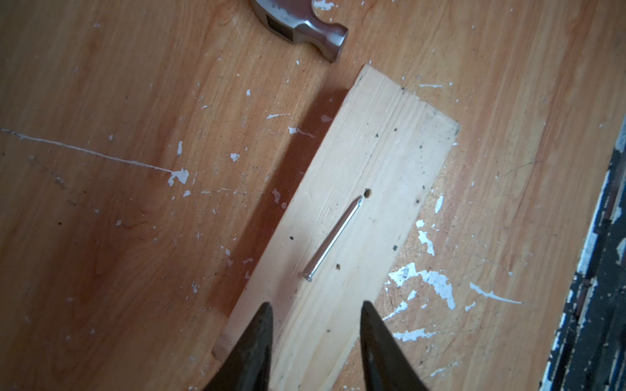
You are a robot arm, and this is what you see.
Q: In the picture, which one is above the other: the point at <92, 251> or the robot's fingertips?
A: the point at <92, 251>
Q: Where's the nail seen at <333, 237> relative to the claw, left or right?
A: right
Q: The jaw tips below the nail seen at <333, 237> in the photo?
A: yes
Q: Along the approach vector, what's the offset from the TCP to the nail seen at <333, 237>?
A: around 2.0 in
